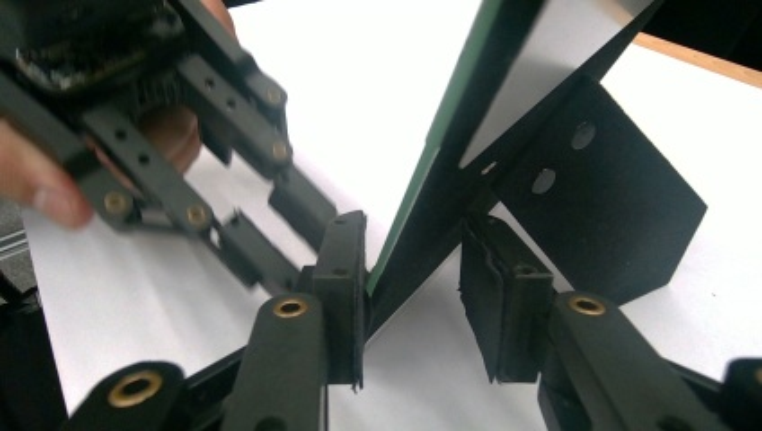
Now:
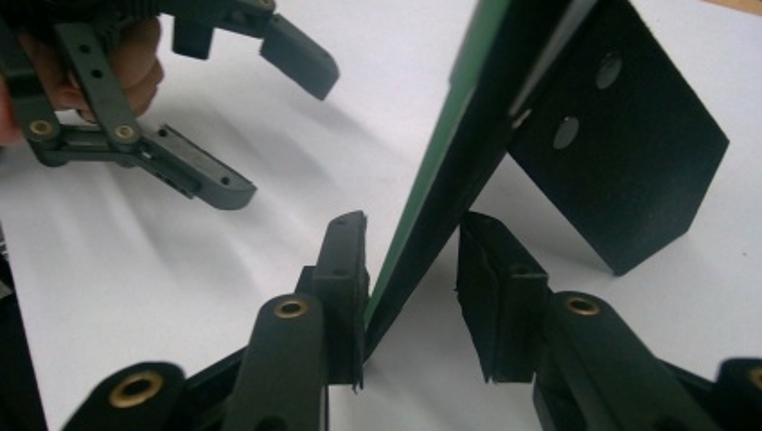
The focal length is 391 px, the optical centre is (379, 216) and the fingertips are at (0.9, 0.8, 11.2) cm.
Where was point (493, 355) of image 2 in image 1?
[497, 355]
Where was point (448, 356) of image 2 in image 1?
[451, 359]
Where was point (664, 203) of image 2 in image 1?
[646, 254]
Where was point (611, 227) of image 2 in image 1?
[588, 268]
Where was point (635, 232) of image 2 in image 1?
[612, 276]
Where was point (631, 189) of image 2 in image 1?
[608, 236]
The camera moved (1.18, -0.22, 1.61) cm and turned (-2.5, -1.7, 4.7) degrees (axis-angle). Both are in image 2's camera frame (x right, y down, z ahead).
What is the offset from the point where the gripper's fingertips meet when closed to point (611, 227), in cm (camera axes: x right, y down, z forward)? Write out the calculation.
Match in image 1: (588, 268)
Lens distortion: small
With the camera's turn undone = (588, 268) rotated by (2.5, 1.7, -4.7) degrees = (605, 234)
Disparity in y = 234 - 227 = 7 px, too small to triangulate
Estimated depth ≈ 14.1 cm
Right of the camera = (x - centre x) · depth / focal length = (611 - 379) · 14.1 / 391 = 8.4 cm
Down from the camera = (y - centre y) · depth / focal length = (227 - 216) · 14.1 / 391 = 0.4 cm
From the fingertips = (right, down, depth) - fingertips = (8.4, 0.4, 14.1) - (0.9, 0.8, 11.2) = (7.5, -0.4, 2.9) cm
Between the fingers? no
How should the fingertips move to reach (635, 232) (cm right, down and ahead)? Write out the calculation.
Match in image 1: (612, 276)
Lens distortion: small
With the camera's turn undone = (612, 276) rotated by (2.5, 1.7, -4.7) degrees = (630, 240)
Disparity in y = 240 - 232 = 8 px, too small to triangulate
Estimated depth ≈ 15.0 cm
Right of the camera = (x - centre x) · depth / focal length = (635 - 379) · 15.0 / 391 = 9.8 cm
Down from the camera = (y - centre y) · depth / focal length = (232 - 216) · 15.0 / 391 = 0.6 cm
From the fingertips = (right, down, depth) - fingertips = (9.8, 0.6, 15.0) - (0.9, 0.8, 11.2) = (8.9, -0.2, 3.8) cm
Between the fingers? no
